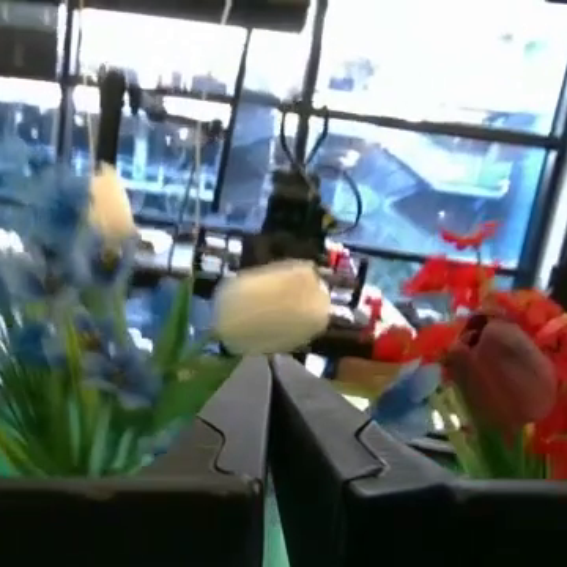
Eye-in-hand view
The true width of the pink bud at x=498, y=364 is 4.0 cm.
